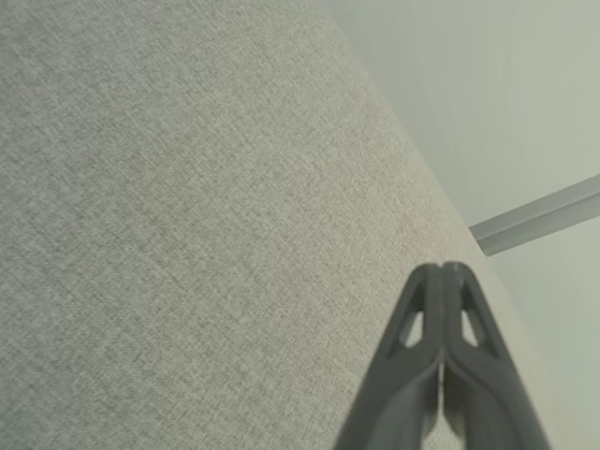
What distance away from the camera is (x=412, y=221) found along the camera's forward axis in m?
0.362

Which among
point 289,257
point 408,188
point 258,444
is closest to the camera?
point 258,444

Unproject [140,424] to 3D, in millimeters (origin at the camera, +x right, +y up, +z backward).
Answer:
(-48, -62, -174)

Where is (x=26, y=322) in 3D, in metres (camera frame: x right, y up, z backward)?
(-0.074, -0.027, -0.164)

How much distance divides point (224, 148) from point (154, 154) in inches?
1.47

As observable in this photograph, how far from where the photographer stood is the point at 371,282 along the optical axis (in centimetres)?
29.1

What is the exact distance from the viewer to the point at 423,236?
0.365 m

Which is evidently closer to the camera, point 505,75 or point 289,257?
point 289,257

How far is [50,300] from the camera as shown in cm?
17.0

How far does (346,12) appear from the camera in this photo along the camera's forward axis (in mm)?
708

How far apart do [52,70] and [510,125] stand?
0.638 meters

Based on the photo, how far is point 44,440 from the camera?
156mm

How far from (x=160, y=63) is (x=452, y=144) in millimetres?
587

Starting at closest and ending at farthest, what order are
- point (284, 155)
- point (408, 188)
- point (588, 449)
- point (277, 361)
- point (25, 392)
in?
point (25, 392), point (277, 361), point (284, 155), point (408, 188), point (588, 449)

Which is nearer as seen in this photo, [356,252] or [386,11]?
[356,252]

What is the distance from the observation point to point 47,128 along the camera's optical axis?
0.191 meters

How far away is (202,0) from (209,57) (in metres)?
0.035

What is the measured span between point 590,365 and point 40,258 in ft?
3.213

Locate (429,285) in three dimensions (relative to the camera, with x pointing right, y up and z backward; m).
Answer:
(0.023, -0.010, -0.090)

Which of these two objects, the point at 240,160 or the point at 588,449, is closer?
the point at 240,160

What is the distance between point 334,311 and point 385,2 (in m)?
0.547

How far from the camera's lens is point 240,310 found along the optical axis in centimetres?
21.6

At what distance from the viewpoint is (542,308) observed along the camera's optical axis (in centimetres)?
85.7
